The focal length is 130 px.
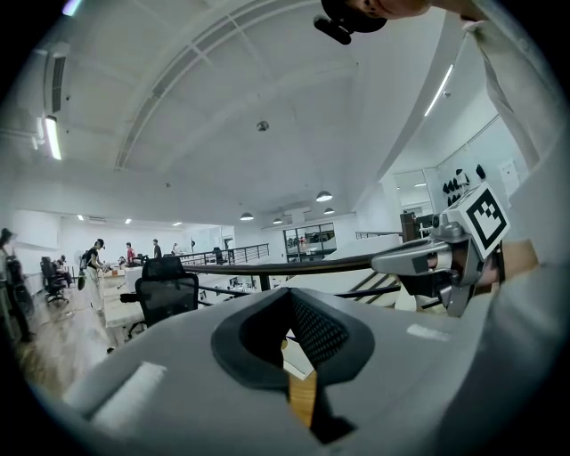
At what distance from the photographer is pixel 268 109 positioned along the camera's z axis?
2014mm

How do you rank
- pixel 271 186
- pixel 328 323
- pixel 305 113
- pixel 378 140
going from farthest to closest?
pixel 271 186 > pixel 305 113 > pixel 378 140 > pixel 328 323

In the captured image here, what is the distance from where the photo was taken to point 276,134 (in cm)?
266.0

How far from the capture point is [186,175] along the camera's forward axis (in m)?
3.296

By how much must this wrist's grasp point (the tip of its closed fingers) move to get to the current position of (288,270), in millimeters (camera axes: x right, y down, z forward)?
(2, 243, 723)

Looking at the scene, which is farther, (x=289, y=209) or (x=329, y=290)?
(x=289, y=209)

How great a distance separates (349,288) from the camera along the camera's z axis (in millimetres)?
1968

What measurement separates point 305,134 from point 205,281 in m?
5.369

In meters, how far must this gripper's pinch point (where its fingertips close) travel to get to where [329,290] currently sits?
2.327

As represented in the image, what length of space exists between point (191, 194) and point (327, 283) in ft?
14.650

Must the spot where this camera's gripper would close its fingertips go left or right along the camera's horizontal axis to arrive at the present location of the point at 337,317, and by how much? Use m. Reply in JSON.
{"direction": "right", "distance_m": 0.020}

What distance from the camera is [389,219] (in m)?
2.634

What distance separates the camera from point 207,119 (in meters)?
1.947

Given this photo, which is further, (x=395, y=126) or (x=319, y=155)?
(x=319, y=155)

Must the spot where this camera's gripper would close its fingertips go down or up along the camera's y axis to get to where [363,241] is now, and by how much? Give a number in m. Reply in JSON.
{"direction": "down", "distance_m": 0.241}

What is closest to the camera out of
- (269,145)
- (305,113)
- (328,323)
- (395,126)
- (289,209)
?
(328,323)

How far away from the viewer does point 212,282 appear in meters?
4.174

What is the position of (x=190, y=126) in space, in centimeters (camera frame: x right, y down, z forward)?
(-190.5, -194.9, 195.0)

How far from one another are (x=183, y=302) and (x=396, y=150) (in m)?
2.972

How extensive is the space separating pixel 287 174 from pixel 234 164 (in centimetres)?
167.9

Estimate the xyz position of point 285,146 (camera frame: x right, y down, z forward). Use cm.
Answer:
(-2.7, -195.3, 308.1)

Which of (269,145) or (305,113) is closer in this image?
(305,113)

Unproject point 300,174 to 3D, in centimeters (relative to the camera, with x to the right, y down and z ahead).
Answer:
(46.9, -168.0, 429.8)

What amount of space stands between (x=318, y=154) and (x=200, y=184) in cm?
376.5

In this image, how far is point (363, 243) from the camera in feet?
6.731

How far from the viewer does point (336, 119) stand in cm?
234.4

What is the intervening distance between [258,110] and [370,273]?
136.58 inches
